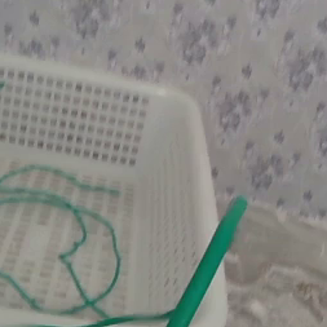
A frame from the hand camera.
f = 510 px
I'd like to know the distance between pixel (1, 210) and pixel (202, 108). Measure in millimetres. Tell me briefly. Going straight from pixel (1, 210) to pixel (202, 108) covers 241 mm.
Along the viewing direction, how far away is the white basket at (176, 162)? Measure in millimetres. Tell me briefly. The distance from the camera to the white basket at (176, 162) is 478 mm.
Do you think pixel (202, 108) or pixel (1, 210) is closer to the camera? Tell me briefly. Comparing pixel (202, 108) and pixel (1, 210), the smaller distance from the camera belongs to pixel (1, 210).
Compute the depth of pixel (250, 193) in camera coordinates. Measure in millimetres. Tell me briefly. The depth of pixel (250, 193) is 614 mm.
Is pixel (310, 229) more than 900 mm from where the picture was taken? No
